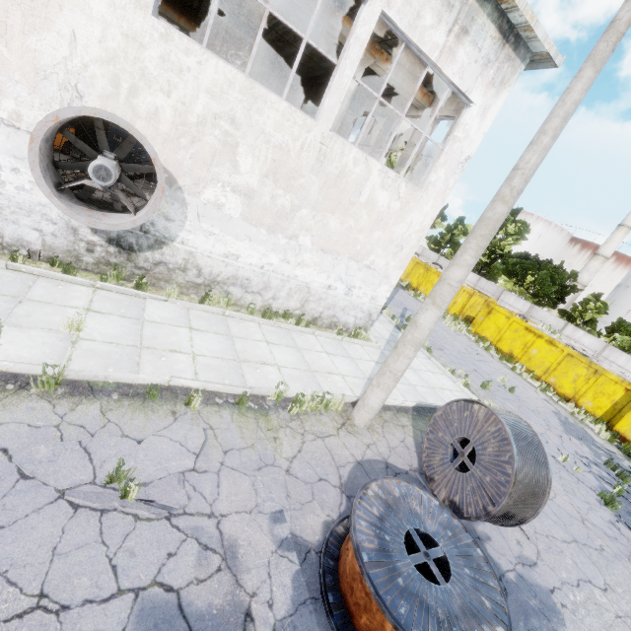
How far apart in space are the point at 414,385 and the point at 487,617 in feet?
23.2

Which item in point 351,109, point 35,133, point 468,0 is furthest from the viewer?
point 351,109

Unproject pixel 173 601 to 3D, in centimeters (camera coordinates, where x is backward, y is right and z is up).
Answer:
(-312, -141, -283)

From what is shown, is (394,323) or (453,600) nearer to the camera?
(453,600)

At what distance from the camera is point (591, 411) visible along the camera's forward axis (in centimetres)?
1688

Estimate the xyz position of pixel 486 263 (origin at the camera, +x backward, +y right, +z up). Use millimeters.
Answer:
(-33875, 18367, 5558)

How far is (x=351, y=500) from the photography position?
518 centimetres

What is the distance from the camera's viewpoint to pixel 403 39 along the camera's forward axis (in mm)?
7684

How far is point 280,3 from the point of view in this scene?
45.2 ft

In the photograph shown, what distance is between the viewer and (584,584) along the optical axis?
5902mm

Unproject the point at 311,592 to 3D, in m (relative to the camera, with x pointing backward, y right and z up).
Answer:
(-3.74, -0.05, -3.28)

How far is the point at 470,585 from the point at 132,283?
875 cm

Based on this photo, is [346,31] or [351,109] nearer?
[346,31]

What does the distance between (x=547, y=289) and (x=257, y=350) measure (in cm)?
3027

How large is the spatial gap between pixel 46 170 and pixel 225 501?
6.92m

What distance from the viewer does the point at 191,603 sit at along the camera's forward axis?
10.4 feet

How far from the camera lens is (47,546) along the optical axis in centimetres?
306

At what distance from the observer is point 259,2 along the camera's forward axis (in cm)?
636

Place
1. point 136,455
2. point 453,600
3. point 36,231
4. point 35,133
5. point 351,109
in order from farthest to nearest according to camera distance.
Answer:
point 351,109 > point 36,231 > point 35,133 > point 136,455 > point 453,600

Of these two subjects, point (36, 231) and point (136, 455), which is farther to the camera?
point (36, 231)

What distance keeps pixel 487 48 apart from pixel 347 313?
27.3 ft

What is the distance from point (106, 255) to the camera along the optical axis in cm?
750

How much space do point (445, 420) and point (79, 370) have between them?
6633 mm
